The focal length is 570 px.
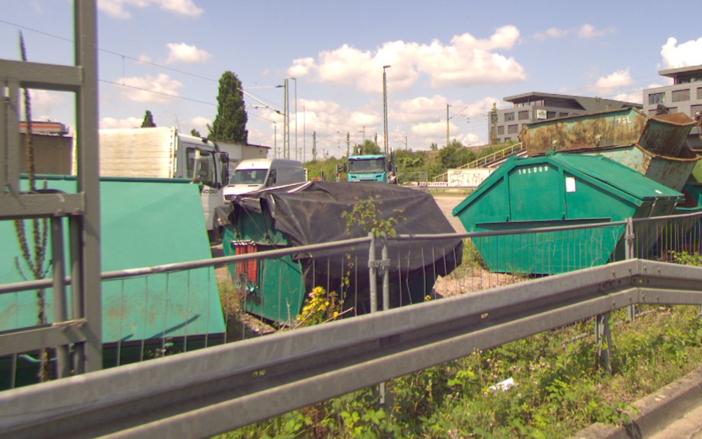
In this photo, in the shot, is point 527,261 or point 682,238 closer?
point 527,261

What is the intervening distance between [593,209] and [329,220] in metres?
4.60

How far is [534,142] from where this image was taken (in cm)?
1186

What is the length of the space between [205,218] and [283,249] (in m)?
1.90

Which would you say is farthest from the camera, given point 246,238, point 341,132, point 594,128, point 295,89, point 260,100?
point 295,89

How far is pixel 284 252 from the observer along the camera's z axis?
20.0 feet

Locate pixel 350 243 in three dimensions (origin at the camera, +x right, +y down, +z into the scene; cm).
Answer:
(1, 21, 553)

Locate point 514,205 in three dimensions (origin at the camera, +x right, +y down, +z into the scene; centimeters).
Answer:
(275, -22, 937)

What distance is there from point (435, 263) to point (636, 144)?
421 cm

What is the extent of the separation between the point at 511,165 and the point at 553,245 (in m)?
1.43

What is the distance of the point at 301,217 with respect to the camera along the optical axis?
18.1ft

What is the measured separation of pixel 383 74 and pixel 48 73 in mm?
43030

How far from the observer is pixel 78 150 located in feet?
37.0

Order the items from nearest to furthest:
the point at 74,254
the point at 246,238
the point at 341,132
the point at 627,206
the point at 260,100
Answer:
1. the point at 74,254
2. the point at 246,238
3. the point at 627,206
4. the point at 260,100
5. the point at 341,132

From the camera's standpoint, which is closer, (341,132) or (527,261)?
(527,261)

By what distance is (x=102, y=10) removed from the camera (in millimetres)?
1861

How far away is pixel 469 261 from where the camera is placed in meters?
10.5

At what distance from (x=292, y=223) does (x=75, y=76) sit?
12.3ft

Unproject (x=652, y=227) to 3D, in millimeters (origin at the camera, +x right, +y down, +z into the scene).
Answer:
(4701, 132, 8531)

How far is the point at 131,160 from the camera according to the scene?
1067cm

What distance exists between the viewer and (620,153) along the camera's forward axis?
33.2 feet

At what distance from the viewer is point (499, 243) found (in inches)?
379

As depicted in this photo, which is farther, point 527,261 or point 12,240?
point 527,261
